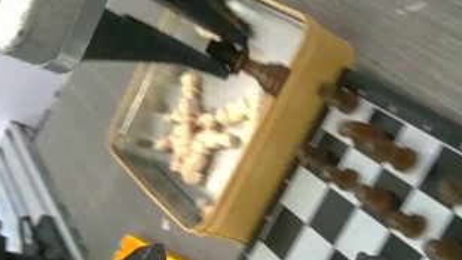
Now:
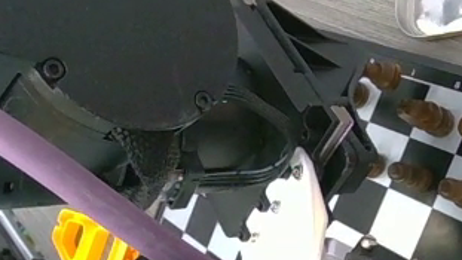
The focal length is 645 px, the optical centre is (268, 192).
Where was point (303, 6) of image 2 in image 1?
[427, 83]
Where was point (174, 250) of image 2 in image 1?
moved
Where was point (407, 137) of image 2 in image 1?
out of view
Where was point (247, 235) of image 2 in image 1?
out of view
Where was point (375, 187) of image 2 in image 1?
out of view
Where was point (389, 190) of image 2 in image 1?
out of view
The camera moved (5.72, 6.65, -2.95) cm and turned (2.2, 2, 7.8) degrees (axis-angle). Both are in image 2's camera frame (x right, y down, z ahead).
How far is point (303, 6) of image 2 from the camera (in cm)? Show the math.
Match in image 1: (427, 83)
Lens distortion: small
With the camera's turn undone = (427, 83) rotated by (-2.2, -2, -7.8) degrees = (388, 90)
Shift in x = 388 - 303 = 85 px
Pixels from centre = 388 - 268 = 120 px
Depth = (focal length · move right - pixels from centre · move ahead) / shift = (645 · 5.72 - 120 · (-2.95)) / 85 = (3689.4 - (-354)) / 85 = 4043.4 / 85 = 47.6 cm
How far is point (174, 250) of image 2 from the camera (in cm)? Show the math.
Match in image 1: it moved, so can't triangulate
Depth ≈ 13.0 cm
